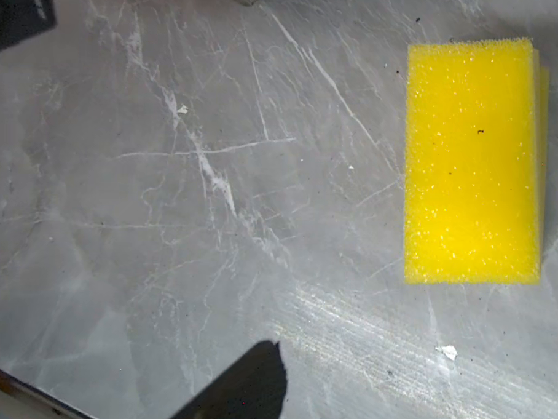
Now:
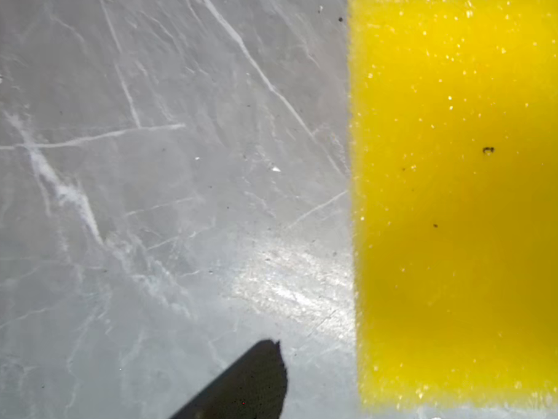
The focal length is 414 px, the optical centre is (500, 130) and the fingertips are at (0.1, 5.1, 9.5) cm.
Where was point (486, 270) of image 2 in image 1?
[478, 199]
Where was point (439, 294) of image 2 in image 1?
[450, 214]
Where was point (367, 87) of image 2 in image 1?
[416, 97]
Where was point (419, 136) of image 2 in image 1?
[443, 123]
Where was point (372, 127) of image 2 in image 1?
[417, 119]
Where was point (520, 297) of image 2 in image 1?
[497, 216]
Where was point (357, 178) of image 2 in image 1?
[408, 150]
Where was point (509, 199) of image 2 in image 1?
[492, 159]
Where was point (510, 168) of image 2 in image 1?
[493, 141]
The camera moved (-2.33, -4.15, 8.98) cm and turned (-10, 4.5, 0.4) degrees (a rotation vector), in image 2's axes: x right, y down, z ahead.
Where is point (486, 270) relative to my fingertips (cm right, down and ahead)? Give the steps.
In image 1: (478, 199)
Lens distortion: small
With the camera's turn undone = (478, 199) rotated by (10, -4.5, -0.4) degrees = (446, 127)
Shift in y = 127 - 270 = -143 px
Pixels from centre = 127 - 130 = -3 px
Depth = (focal length × move down - pixels from centre × move ahead) / shift = (414 × (-4.15) - (-3) × 8.98) / (-143) = (-1718.1 - (-26.94)) / (-143) = -1691.16 / (-143) = 11.8 cm
Right of the camera ≈ -0.4 cm
Down from the camera ≈ 3.7 cm
Offset = (right, down, depth) - fingertips = (-0.4, 3.7, 11.8) - (0.1, 5.1, 9.5) = (-0.5, -1.4, 2.3) cm
Between the fingers? no
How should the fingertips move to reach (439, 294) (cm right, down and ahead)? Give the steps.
In image 1: (450, 214)
Lens distortion: small
With the camera's turn undone = (450, 214) rotated by (10, -4.5, -0.4) degrees = (418, 142)
Shift in y = 142 - 294 = -152 px
Pixels from centre = 142 - 130 = 12 px
Depth = (focal length × move down - pixels from centre × move ahead) / shift = (414 × (-4.15) - 12 × 8.98) / (-152) = (-1718.1 - 107.76) / (-152) = -1825.86 / (-152) = 12.0 cm
Right of the camera ≈ -1.8 cm
Down from the camera ≈ 4.4 cm
Offset = (right, down, depth) - fingertips = (-1.8, 4.4, 12.0) - (0.1, 5.1, 9.5) = (-1.9, -0.7, 2.5) cm
Between the fingers? no
